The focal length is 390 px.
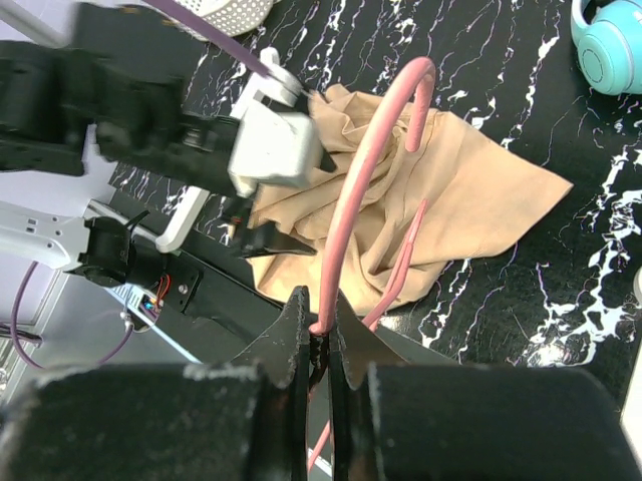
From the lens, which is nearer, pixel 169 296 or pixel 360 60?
pixel 360 60

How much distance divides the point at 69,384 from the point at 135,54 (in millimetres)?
247

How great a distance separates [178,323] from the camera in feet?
1.94

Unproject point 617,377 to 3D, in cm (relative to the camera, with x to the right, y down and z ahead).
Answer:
(24.4, 11.1, 32.4)

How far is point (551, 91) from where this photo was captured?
415 mm

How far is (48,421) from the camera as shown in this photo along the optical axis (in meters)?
0.03

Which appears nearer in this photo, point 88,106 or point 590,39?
point 88,106

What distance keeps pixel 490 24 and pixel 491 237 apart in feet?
0.92

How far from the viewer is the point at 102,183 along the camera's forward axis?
0.82 m

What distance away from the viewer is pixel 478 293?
1.300ft

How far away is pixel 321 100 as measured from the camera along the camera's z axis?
543 mm

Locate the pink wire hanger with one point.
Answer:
[348, 220]

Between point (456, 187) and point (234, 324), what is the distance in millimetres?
337

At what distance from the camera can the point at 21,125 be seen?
0.25 m

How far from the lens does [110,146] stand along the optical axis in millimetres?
282

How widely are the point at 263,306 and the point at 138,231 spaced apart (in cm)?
32.6

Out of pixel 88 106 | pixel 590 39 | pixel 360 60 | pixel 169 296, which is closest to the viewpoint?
pixel 88 106

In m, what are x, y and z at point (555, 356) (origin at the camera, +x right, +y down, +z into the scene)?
(0.207, 0.100, 0.349)
